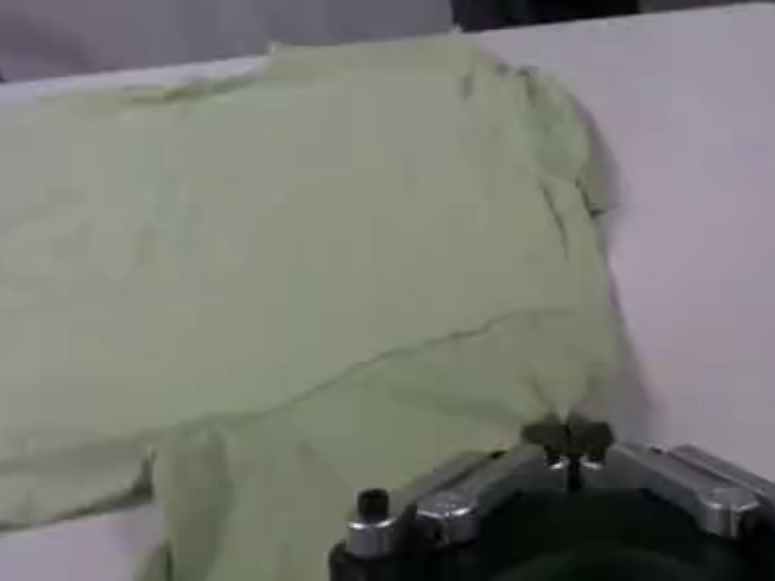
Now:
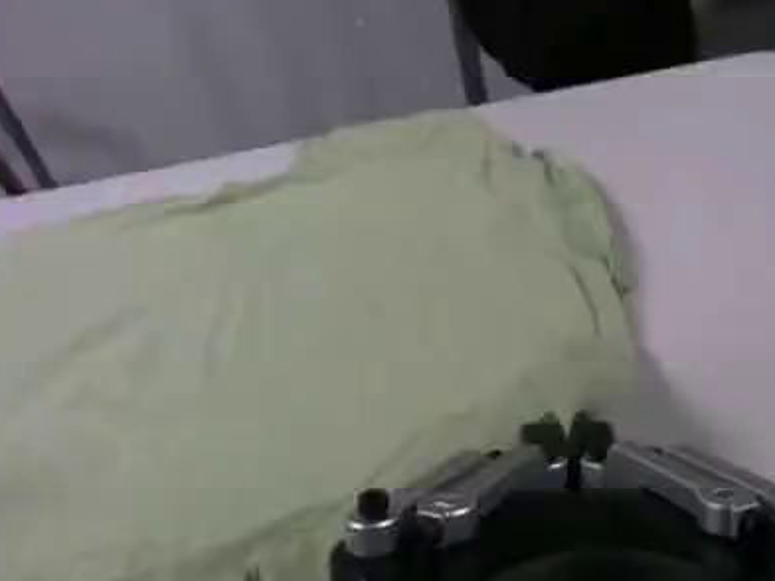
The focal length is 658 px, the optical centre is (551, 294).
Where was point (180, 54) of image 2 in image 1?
out of view
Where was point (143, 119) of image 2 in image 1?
[108, 32]
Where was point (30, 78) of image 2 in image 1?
out of view
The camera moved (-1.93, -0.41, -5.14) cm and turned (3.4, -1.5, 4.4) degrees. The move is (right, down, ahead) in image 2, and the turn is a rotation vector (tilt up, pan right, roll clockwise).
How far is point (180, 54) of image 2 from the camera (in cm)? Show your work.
Same point in image 1: out of view, so can't triangulate
Depth by eye ~ 174.2 cm
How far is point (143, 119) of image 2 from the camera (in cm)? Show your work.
Same point in image 1: (108, 32)
Lens distortion: small
Without the rotation = (108, 32) rotated by (-3.4, 1.5, -4.4) degrees = (124, 113)
Shift in x = 124 - 143 = -19 px
Pixels from centre = 124 - 551 = -427 px
Depth = (focal length * move right - pixels from centre * move ahead) / shift = (658 * (-1.93) - (-427) * (-5.14)) / (-19) = (-1269.94 - 2194.78) / (-19) = -3464.72 / (-19) = 182.4 cm
